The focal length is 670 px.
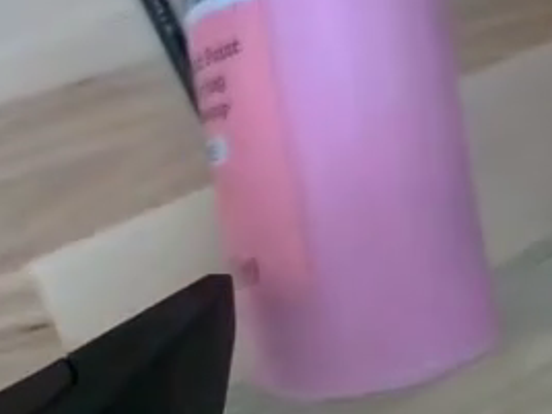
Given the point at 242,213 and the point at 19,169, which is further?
the point at 19,169

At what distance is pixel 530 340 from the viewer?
158 mm

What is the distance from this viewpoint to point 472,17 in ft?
0.510

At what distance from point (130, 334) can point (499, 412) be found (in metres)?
0.110

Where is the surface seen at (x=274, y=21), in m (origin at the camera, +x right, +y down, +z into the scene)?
(0.000, -0.030, 0.109)

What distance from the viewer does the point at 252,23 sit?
0.111 m

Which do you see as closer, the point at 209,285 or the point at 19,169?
the point at 209,285

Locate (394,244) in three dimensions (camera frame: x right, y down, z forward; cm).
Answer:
(2.0, 0.6, 11.1)

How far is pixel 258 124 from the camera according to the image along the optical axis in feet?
0.372

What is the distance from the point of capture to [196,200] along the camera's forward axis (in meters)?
0.156

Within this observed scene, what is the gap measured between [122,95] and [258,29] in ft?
0.179

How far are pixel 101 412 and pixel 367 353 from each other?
0.184ft

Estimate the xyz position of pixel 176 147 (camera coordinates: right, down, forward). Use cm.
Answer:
(-2.2, -1.4, 15.5)

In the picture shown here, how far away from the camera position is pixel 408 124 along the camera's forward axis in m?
0.111

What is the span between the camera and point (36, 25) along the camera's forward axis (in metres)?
0.154

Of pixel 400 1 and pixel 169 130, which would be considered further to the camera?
pixel 169 130

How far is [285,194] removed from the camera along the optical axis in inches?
4.43

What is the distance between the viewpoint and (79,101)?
155 mm

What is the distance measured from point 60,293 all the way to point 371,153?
0.083m

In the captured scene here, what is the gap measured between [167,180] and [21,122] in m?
0.034
